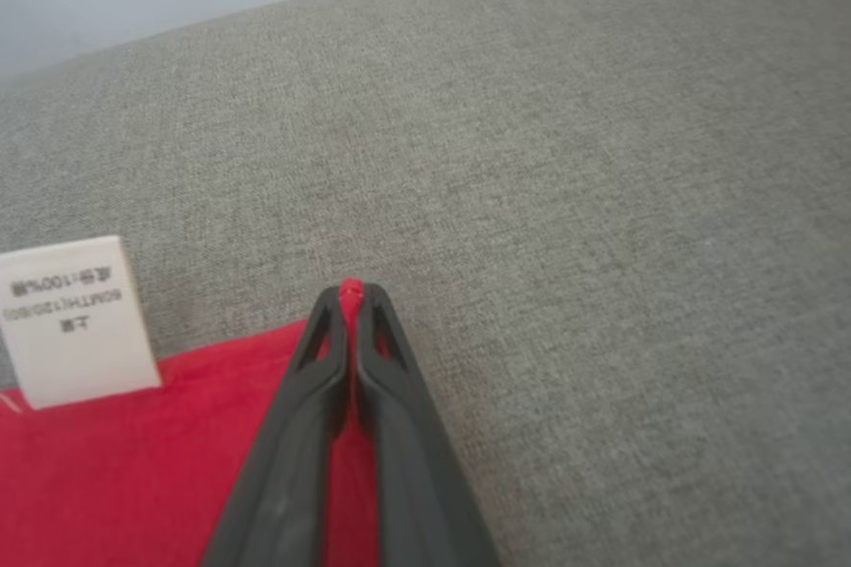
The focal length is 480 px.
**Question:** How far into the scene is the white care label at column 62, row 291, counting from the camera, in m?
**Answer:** Close to 0.084 m.

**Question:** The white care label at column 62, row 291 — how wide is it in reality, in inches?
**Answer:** Probably around 1.0 in.

